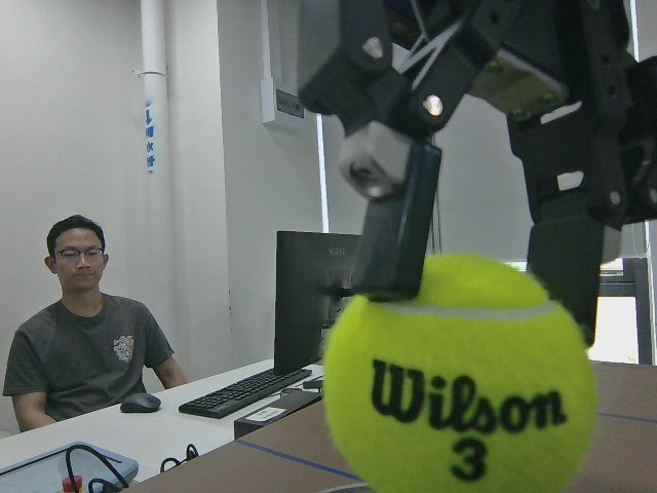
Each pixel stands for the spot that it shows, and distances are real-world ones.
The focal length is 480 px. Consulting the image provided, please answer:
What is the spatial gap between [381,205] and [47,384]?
1672 millimetres

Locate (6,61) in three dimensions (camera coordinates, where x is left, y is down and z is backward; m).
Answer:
(1.426, -0.831, -2.098)

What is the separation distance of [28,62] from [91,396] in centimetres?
160.0

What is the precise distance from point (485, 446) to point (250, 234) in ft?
7.81

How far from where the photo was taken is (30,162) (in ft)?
7.04

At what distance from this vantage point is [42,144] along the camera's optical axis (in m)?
2.19

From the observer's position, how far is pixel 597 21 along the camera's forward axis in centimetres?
14.5

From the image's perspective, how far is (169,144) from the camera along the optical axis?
8.283ft

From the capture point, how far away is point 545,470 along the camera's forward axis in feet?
0.37

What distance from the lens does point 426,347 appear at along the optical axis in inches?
4.44

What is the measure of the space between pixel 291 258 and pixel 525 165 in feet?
2.98

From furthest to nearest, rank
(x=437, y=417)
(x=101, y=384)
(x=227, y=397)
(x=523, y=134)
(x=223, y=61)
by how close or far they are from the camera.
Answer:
1. (x=223, y=61)
2. (x=101, y=384)
3. (x=227, y=397)
4. (x=523, y=134)
5. (x=437, y=417)

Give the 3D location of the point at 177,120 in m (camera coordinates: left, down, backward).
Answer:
(0.796, -0.673, -2.507)

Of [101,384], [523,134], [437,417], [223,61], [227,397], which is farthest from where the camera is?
[223,61]

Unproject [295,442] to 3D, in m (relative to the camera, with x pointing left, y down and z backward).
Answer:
(0.052, 0.303, -0.747)

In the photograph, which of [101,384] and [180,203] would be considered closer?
[101,384]

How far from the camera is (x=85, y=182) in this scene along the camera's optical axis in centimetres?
234.1

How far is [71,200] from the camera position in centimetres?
228.1

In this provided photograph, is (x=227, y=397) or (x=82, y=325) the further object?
(x=82, y=325)

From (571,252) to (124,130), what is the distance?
8.884 feet

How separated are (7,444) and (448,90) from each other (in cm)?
124.9

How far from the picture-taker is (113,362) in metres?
1.60

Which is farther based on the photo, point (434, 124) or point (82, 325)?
point (82, 325)
